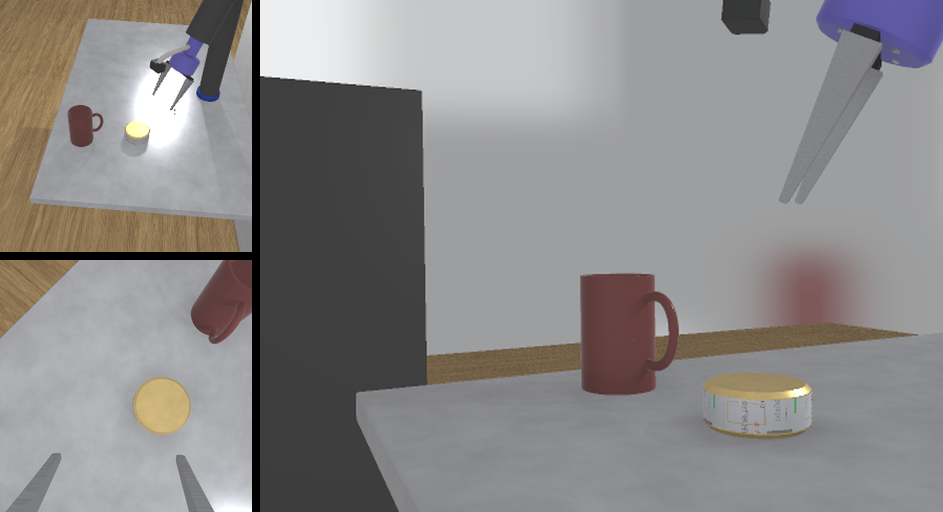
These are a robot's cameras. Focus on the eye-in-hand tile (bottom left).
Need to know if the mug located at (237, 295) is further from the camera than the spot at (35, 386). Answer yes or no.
no
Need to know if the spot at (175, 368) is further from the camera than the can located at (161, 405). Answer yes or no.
yes
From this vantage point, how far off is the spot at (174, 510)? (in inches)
Its depth is about 11 in.
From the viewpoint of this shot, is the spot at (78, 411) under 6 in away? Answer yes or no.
no
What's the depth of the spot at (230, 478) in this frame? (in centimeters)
Depth: 28 cm.
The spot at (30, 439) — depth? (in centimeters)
29 cm.
